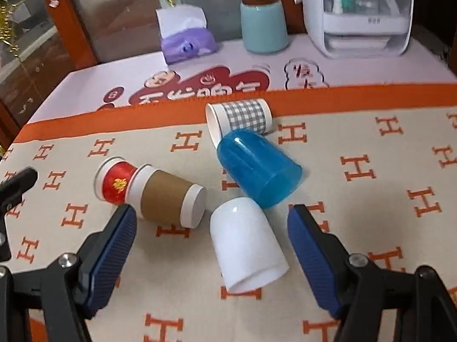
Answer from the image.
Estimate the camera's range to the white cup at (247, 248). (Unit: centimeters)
22.9 cm
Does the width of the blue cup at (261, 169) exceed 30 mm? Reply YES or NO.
YES
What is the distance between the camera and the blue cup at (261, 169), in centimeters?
29.1 cm
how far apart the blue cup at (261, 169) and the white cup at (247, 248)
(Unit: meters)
0.095 m
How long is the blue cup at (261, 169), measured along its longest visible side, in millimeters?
112 mm
